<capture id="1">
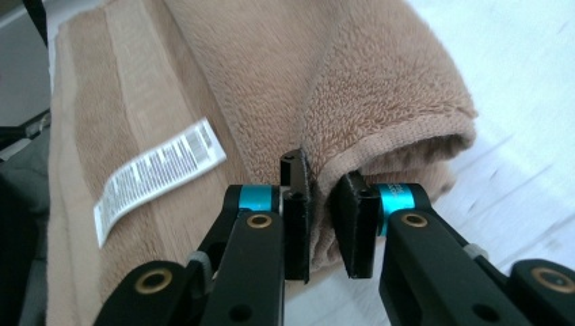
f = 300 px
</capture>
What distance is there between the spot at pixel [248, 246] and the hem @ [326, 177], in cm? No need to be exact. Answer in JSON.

{"answer_cm": 4}

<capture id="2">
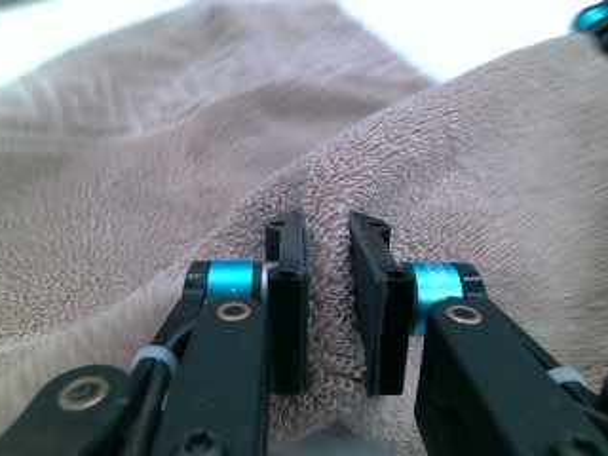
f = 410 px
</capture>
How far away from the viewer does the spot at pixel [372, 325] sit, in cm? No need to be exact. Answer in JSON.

{"answer_cm": 8}

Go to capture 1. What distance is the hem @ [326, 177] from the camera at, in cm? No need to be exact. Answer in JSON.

{"answer_cm": 9}

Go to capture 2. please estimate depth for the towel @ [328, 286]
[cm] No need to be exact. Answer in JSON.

{"answer_cm": 10}

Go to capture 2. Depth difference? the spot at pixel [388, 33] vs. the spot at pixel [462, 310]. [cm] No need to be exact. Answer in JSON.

{"answer_cm": 24}

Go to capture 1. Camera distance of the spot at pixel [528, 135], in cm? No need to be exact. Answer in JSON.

{"answer_cm": 14}

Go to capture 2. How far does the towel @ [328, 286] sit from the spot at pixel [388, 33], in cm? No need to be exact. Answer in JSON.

{"answer_cm": 27}

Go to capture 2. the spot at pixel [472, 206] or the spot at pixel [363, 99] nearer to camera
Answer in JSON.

{"answer": "spot at pixel [472, 206]"}

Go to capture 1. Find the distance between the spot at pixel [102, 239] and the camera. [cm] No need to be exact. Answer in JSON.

{"answer_cm": 17}

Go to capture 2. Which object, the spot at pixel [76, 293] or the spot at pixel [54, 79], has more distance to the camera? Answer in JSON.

{"answer": "spot at pixel [54, 79]"}

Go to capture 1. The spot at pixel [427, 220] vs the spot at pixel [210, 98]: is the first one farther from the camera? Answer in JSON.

{"answer": false}

